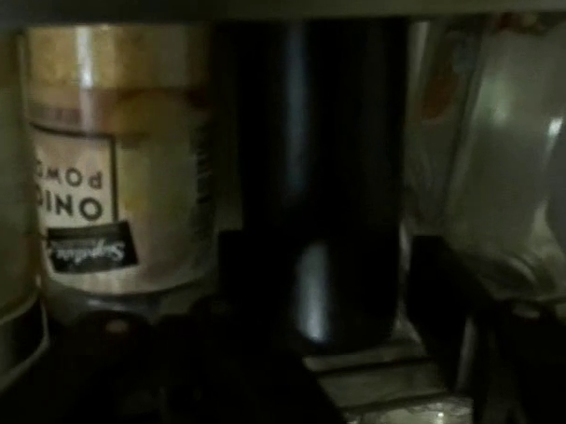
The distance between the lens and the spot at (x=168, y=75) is 0.139 meters.
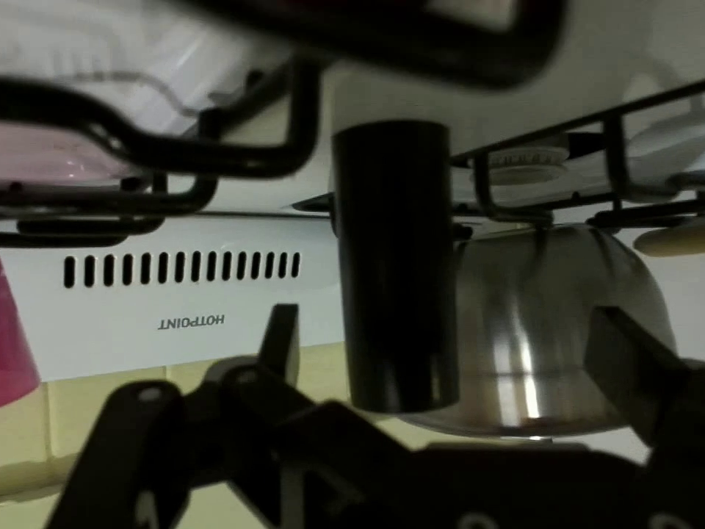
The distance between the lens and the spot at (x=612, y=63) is 0.134 meters.
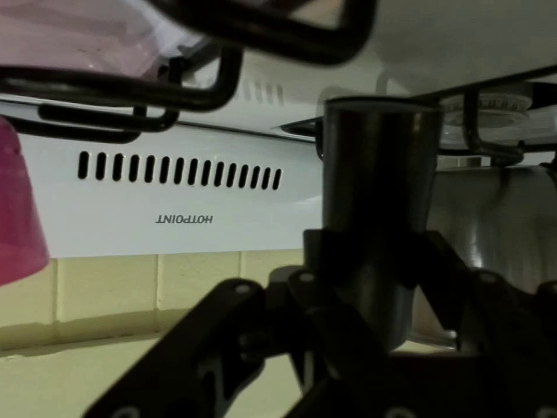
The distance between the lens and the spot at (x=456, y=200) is 0.243 meters.
